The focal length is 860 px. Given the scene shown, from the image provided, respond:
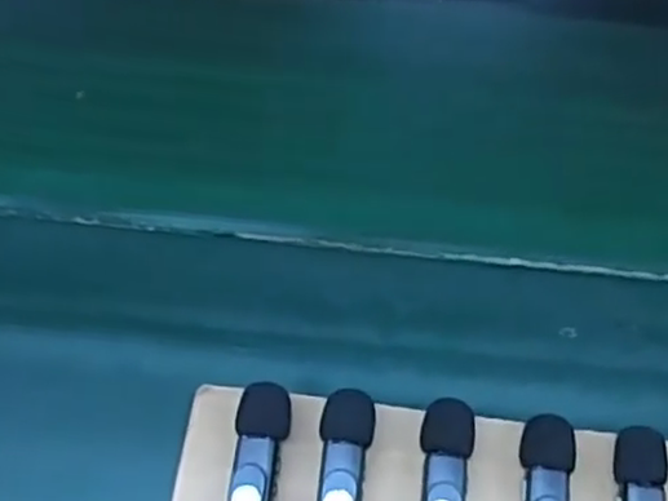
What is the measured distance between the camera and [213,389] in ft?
1.087

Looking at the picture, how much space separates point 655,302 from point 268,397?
0.165m

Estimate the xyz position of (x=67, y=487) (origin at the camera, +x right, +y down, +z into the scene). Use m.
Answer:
(-0.097, 0.087, 0.317)

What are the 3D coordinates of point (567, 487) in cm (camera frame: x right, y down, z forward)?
(8.4, 8.5, 30.4)

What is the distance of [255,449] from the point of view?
0.307m

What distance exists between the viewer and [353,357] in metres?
0.343

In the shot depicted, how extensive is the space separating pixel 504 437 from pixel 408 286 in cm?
7.8

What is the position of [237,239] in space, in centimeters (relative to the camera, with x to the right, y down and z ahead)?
(-4.3, -0.5, 38.0)

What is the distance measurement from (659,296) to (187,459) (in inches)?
7.94

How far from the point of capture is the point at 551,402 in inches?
12.88

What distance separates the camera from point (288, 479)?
311 mm

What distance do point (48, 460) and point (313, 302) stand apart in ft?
0.389

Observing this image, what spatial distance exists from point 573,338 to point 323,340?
0.331 feet

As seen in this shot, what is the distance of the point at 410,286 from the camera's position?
36.7cm

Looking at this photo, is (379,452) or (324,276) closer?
(379,452)

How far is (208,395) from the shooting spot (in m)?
0.329

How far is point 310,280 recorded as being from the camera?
368 mm

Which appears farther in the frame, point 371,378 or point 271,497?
point 371,378

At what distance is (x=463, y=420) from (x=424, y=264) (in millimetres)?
83

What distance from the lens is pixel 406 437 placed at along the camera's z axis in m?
0.322

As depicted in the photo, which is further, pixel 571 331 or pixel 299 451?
pixel 571 331
